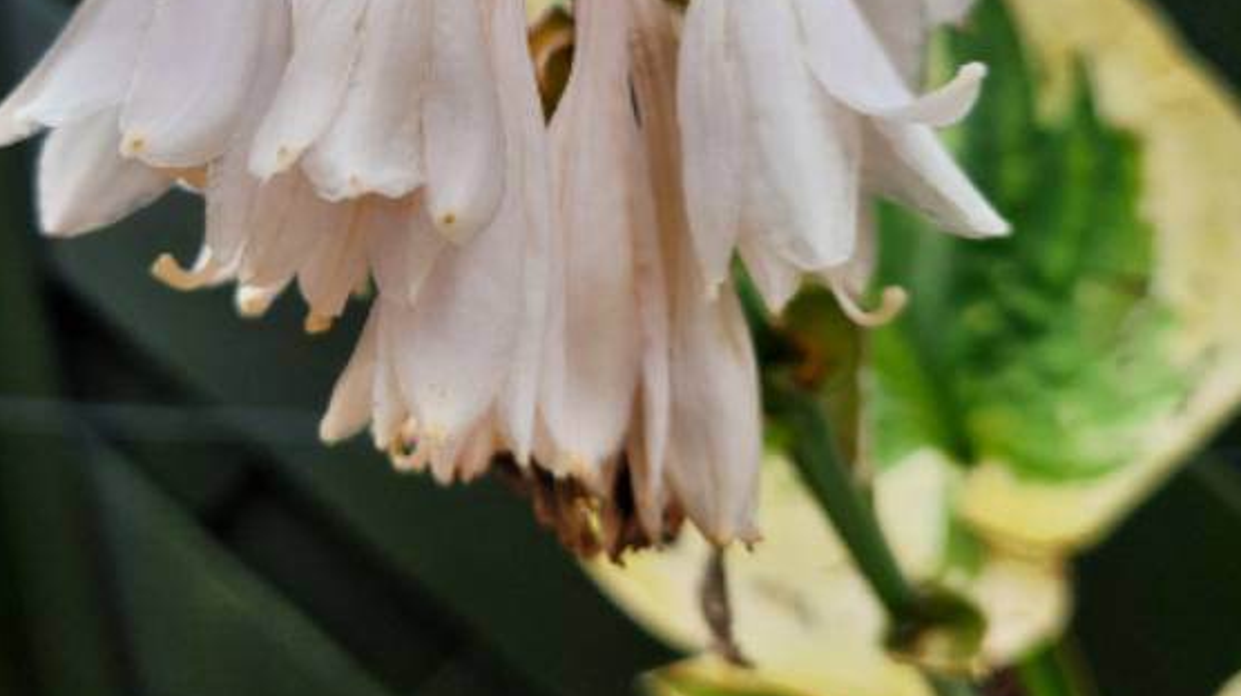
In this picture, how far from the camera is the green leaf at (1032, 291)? 26.6 cm
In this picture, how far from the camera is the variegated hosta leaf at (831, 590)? 28.5 cm
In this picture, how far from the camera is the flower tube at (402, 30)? 18.2 cm
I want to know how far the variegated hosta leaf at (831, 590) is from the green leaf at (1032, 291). 4.9 cm
